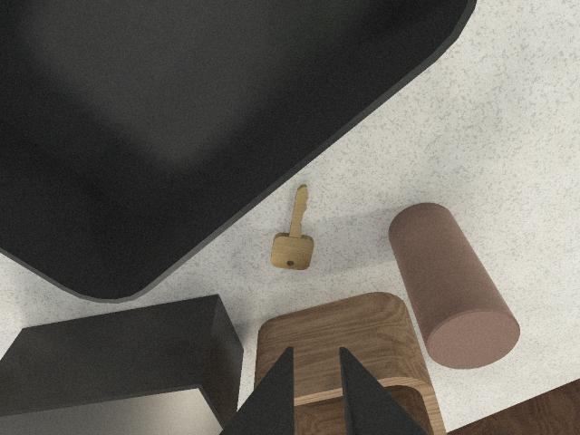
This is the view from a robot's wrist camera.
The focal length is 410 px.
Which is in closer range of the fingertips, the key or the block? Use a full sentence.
Weighing the key against the block, the one closer to the hand is the key.
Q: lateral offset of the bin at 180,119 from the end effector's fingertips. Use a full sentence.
The off-center distance of the bin at 180,119 from the gripper centerline is 58 mm to the left.
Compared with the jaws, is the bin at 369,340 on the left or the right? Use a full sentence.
Aligning the TCP with the bin at 369,340 requires a shift to the right.
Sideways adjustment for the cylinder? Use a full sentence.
Compared with the fingertips, the cylinder sits off to the side by 53 mm to the right.
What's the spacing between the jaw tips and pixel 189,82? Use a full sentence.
From the fingertips, the distance to pixel 189,82 comes to 120 mm.
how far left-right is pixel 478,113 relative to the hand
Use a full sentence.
The left/right gap between the gripper fingers and pixel 478,113 measures 75 mm to the right.
